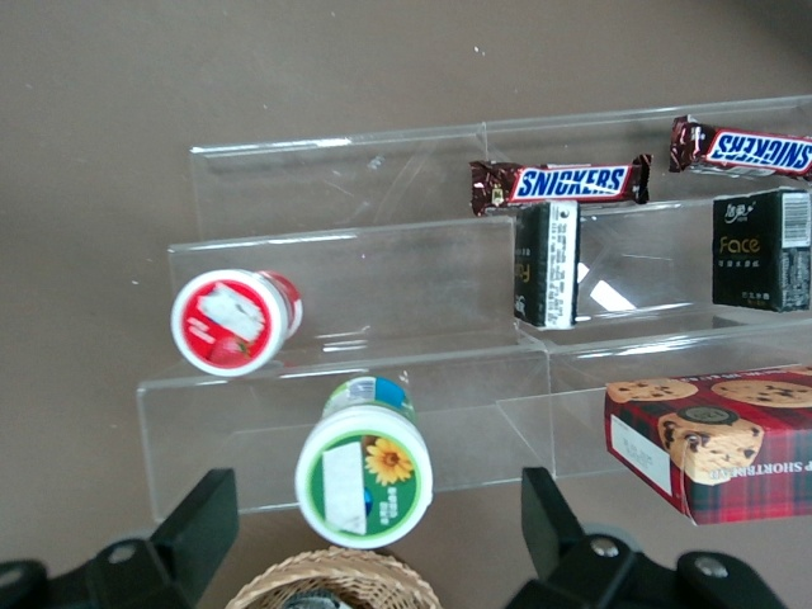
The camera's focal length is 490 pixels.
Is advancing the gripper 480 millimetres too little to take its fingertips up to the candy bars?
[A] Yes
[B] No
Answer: B
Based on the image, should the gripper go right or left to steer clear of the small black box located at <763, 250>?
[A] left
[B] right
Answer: A
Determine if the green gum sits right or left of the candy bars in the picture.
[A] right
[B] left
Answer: B
